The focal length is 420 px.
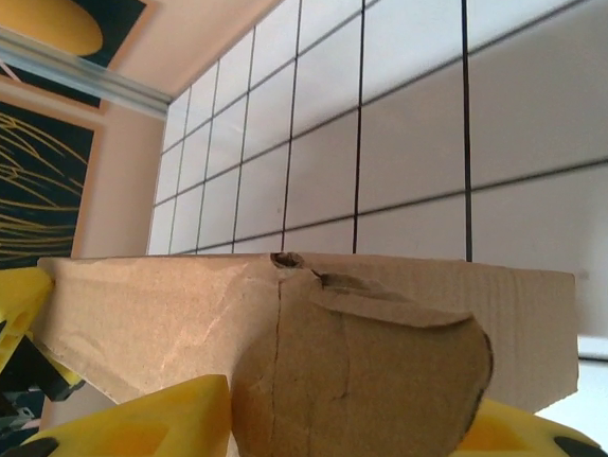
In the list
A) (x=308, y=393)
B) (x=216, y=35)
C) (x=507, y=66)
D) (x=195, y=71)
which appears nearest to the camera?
(x=308, y=393)

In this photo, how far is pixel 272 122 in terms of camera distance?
0.485 meters

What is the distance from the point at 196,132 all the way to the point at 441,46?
44.1 cm

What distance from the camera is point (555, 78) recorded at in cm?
24.7

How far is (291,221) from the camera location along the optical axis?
420mm

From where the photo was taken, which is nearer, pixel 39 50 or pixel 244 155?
pixel 244 155

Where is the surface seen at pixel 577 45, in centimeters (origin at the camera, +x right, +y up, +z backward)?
(15.5, 10.3, -24.1)

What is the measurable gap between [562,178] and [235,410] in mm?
226

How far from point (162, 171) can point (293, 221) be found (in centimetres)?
42.4

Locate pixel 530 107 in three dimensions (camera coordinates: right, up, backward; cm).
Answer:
(13.6, 7.3, -25.5)

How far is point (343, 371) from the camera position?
65mm

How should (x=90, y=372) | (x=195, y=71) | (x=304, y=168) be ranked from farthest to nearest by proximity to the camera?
1. (x=195, y=71)
2. (x=304, y=168)
3. (x=90, y=372)

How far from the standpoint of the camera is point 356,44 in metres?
0.394

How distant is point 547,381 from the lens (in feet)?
0.517

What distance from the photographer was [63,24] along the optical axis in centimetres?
65.5

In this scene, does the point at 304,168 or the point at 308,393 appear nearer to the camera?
the point at 308,393

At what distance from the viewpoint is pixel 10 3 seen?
0.618m

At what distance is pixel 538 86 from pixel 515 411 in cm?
24.1

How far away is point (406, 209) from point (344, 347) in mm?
258

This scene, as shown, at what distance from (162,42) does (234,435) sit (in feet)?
2.380

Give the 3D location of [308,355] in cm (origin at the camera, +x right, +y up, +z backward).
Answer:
(0.1, -2.2, -7.1)

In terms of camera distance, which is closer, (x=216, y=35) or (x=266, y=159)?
(x=266, y=159)

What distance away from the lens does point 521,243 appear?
242 millimetres
